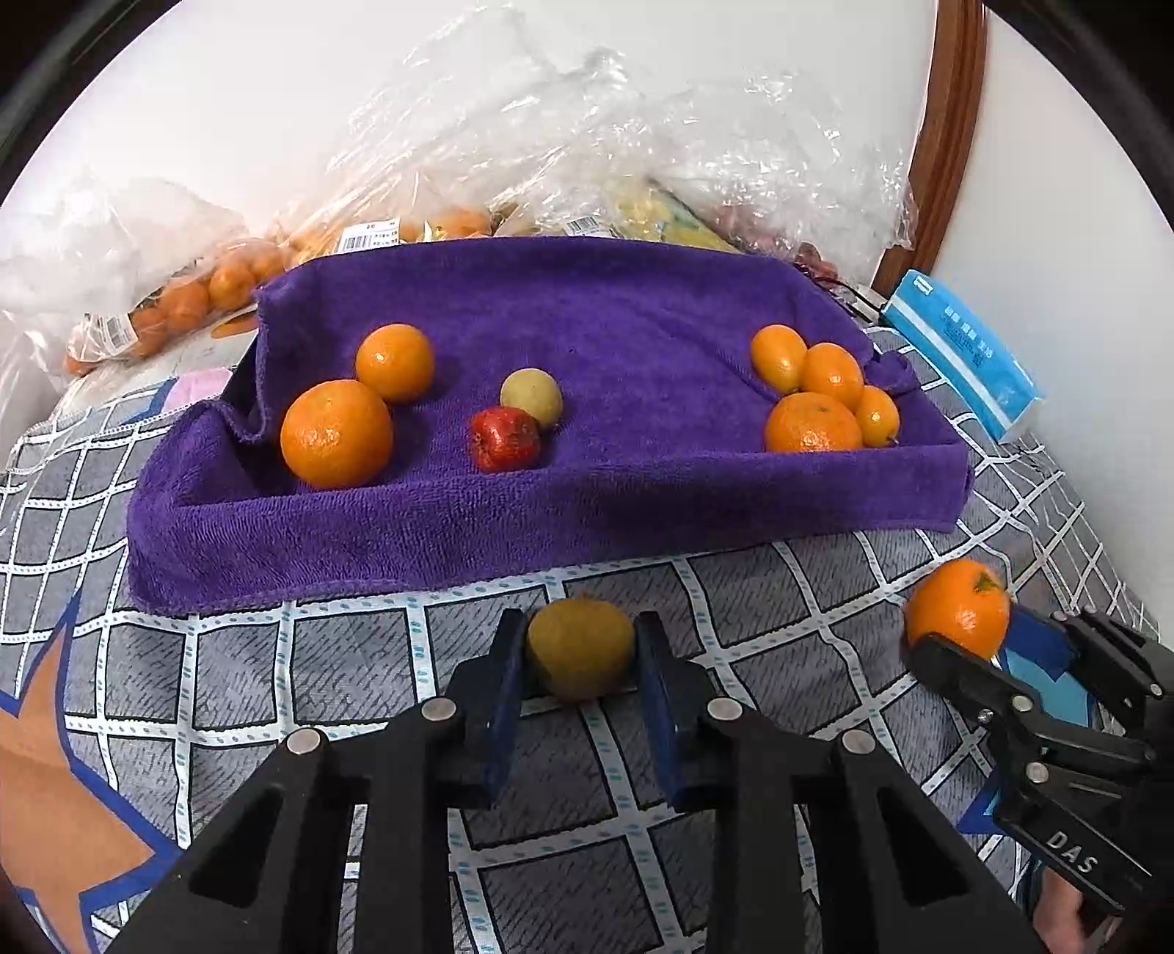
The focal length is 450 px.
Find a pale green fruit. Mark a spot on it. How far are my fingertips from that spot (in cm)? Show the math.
Where the fingertips would meet: at (578, 627), depth ≈ 13.1 cm
Pale green fruit: at (531, 396), depth ≈ 16.0 cm
Ahead = object depth - fingertip depth = 16.0 - 13.1 = 2.9 cm
Right of the fingertips ≈ -1.7 cm
Down from the fingertips ≈ -7.6 cm
Total distance = √(ahead² + right² + down²) = √(2.9² + (-1.7)² + (-7.6)²) = 8.3 cm
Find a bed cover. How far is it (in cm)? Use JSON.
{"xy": [771, 609], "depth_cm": 13.9}
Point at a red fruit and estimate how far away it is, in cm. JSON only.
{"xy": [505, 438], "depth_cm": 14.4}
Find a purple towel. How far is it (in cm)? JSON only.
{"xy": [513, 514], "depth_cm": 11.7}
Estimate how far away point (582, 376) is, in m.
0.202
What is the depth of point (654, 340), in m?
0.232
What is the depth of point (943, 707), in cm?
11.3
